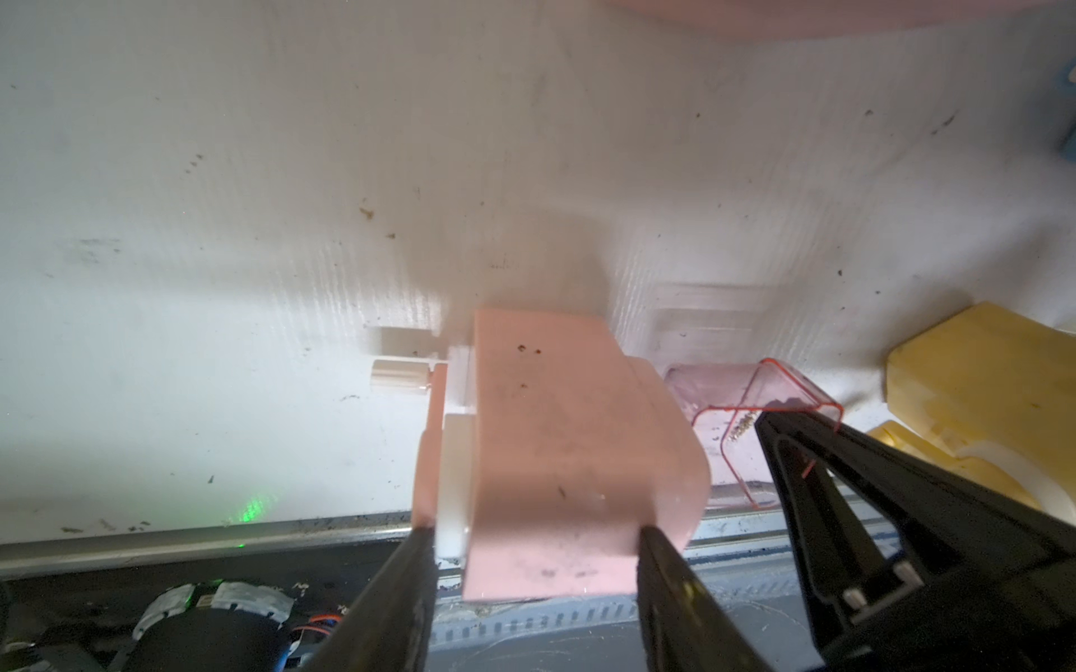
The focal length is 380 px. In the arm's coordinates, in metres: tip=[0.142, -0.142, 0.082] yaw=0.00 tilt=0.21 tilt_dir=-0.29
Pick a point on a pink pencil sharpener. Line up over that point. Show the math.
Pink pencil sharpener: at (559, 442)
Spot straight below the gripper: (536, 547)
Gap right in the image ≈ 0.008 m
Gap up in the image ≈ 0.025 m
Image right, in the arm's axes = (cos(yaw), sin(yaw)) = (cos(0.00), sin(0.00)) = (1.000, 0.000)
Image up, in the arm's axes = (-sin(yaw), cos(yaw)) = (0.000, 1.000)
Move = gap right · image right + gap up · image up = 0.008 · (1.000, 0.000) + 0.025 · (0.000, 1.000) = (0.008, 0.025) m
New position = tip + move = (0.142, -0.142) + (0.008, 0.025) = (0.150, -0.117) m
Distance to move = √(0.008² + 0.025²) = 0.026 m
Lined up to begin with (within 0.02 m)? 0.026 ≥ 0.02, so no
